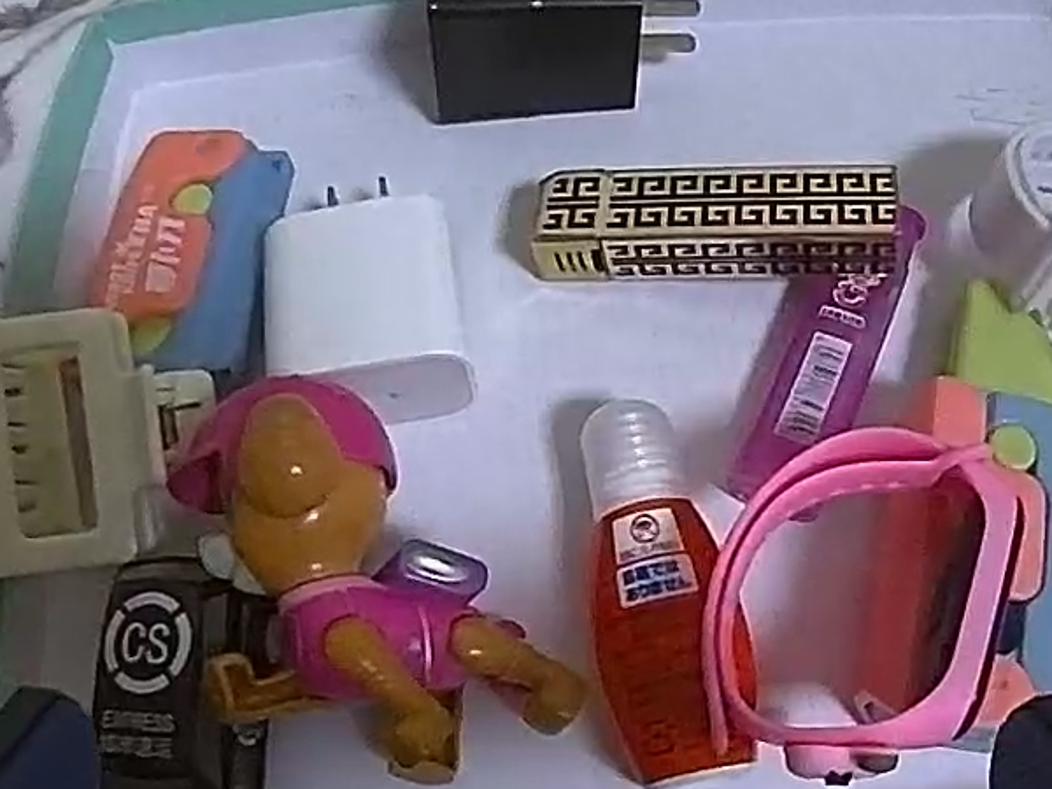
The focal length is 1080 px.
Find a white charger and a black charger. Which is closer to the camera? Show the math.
White charger: pixel (369, 297), depth ≈ 21.6 cm
Black charger: pixel (533, 27), depth ≈ 24.4 cm
Compare the depths: 21.6 < 24.4
Answer: white charger
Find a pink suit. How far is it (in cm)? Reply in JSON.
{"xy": [374, 635], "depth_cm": 17.5}
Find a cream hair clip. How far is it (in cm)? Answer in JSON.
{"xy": [41, 454], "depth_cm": 19.6}
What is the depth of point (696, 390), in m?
0.231
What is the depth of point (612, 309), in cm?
24.1
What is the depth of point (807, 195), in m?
0.223
